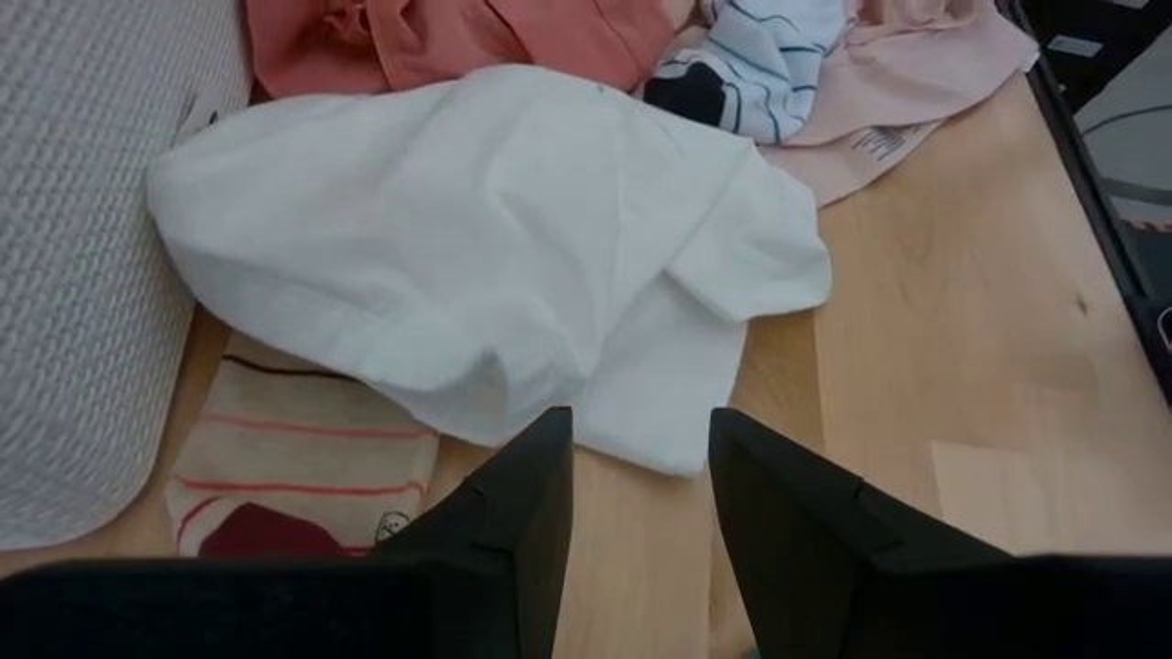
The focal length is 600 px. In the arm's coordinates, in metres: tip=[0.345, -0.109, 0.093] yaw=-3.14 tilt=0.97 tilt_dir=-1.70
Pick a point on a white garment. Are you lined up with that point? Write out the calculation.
White garment: pixel (506, 244)
Spot straight below the gripper: (568, 561)
Offset right in the image ≈ -0.029 m
Offset up in the image ≈ 0.083 m
Image right, in the arm's axes = (cos(yaw), sin(yaw)) = (cos(-3.14), sin(-3.14)) = (-1.000, -0.002)
Image up, in the arm's axes = (-sin(yaw), cos(yaw)) = (0.002, -1.000)
Move = offset right × image right + offset up × image up = -0.029 × (-1.000, -0.002) + 0.083 × (0.002, -1.000) = (0.029, -0.083) m
New position = tip + move = (0.345, -0.109) + (0.029, -0.083) = (0.374, -0.192) m
Distance to move = √(0.029² + (-0.083)²) = 0.088 m
Lined up (within 0.02 m)? 0.088 ≥ 0.02, so no
